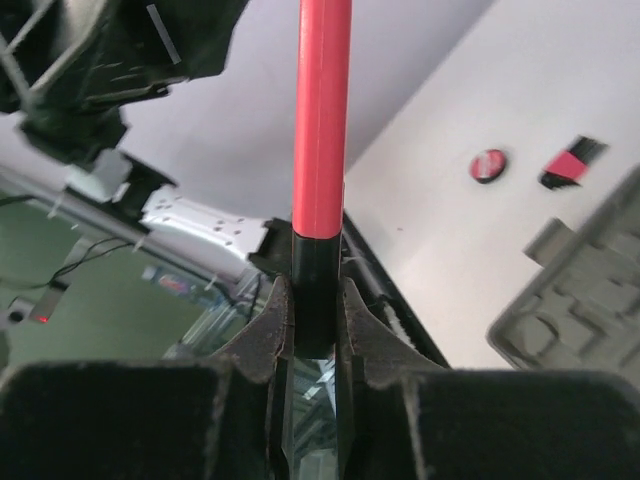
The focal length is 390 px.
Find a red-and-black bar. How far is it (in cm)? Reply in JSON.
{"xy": [325, 19], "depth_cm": 10.2}
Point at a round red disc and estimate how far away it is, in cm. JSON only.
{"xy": [490, 164], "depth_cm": 46.2}
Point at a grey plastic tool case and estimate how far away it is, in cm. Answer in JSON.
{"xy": [574, 319], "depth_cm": 31.0}
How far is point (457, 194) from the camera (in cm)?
49.6
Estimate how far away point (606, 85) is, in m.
0.41
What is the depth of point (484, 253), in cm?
42.3
